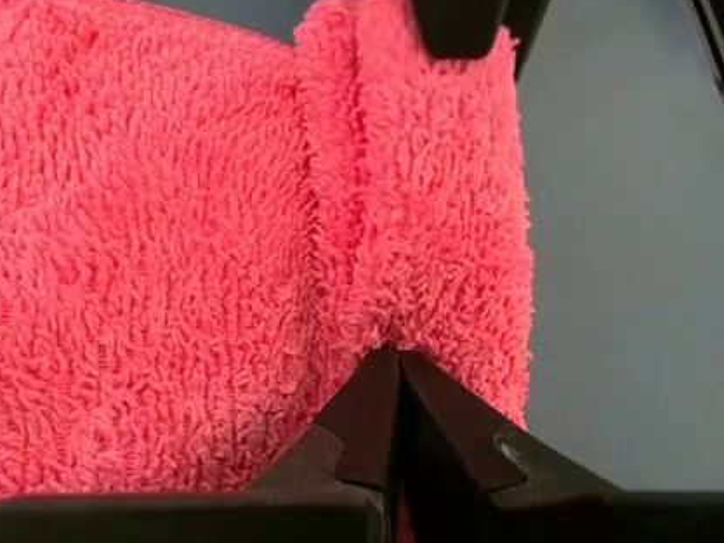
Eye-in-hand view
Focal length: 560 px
Would you say the spot at pixel (x=190, y=290) sits under 20 centimeters away from the camera? -> Yes
How much is the distance from the spot at pixel (x=467, y=370) to the spot at pixel (x=316, y=70), in centimetres? A rough figure will do. Digits only. -> 7
Estimate depth: the spot at pixel (x=480, y=19). In centimetres, please. A rough figure will do. Digits only. -> 11
